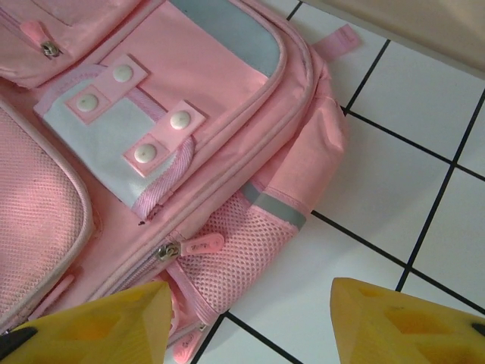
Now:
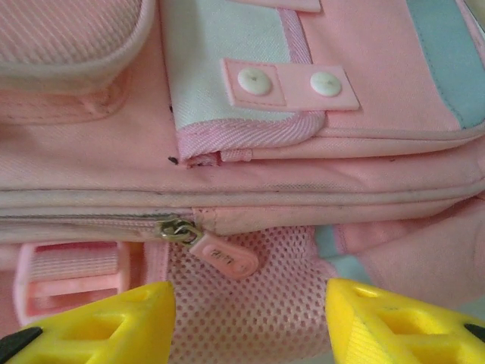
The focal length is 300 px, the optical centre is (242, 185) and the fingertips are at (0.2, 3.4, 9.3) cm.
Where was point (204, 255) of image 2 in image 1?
[190, 252]
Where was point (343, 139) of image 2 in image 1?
[209, 142]
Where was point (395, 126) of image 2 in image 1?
[233, 108]
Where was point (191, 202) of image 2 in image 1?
[162, 235]
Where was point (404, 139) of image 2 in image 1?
[242, 111]
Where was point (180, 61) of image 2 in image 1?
[103, 174]
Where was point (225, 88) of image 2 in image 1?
[134, 170]
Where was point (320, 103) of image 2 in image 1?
[185, 133]
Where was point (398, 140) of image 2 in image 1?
[239, 115]
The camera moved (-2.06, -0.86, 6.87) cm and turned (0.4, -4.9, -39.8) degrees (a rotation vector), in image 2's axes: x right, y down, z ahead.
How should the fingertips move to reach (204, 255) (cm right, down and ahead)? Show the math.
Same point in image 1: (190, 252)
Lens distortion: small
Without the rotation = (190, 252) rotated by (-0.4, 4.9, 39.8) degrees = (183, 213)
Parallax in y = 213 − 255 = -42 px
Pixels from centre = 213 − 185 = 28 px
Depth = (focal length × move down − pixels from centre × move ahead) / parallax = (300 × (-0.86) − 28 × 6.87) / (-42) = (-258 − 192.36) / (-42) = -450.36 / (-42) = 10.7 cm
Right of the camera = (x − centre x) × depth / focal length = (204 − 242) × 10.7 / 300 = -1.4 cm
Down from the camera = (y − centre y) × depth / focal length = (255 − 185) × 10.7 / 300 = 2.5 cm
Offset = (right, down, depth) − fingertips = (-1.4, 2.5, 10.7) − (0.2, 3.4, 9.3) = (-1.6, -0.9, 1.4) cm
Between the fingers? no
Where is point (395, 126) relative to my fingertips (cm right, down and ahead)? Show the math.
Same point in image 1: (233, 108)
Lens distortion: small
Without the rotation = (233, 108) rotated by (-0.4, 4.9, 39.8) degrees = (308, 130)
Parallax in x = 308 − 395 = -87 px
Pixels from centre = 308 − 242 = 66 px
Depth = (focal length × move right − pixels from centre × move ahead) / parallax = (300 × (-2.06) − 66 × 6.87) / (-87) = (-618 − 453.42) / (-87) = -1071.42 / (-87) = 12.3 cm
Right of the camera = (x − centre x) × depth / focal length = (395 − 242) × 12.3 / 300 = 6.3 cm
Down from the camera = (y − centre y) × depth / focal length = (126 − 185) × 12.3 / 300 = -2.4 cm
Offset = (right, down, depth) − fingertips = (6.3, -2.4, 12.3) − (0.2, 3.4, 9.3) = (6.1, -5.8, 3.0) cm
Between the fingers? no
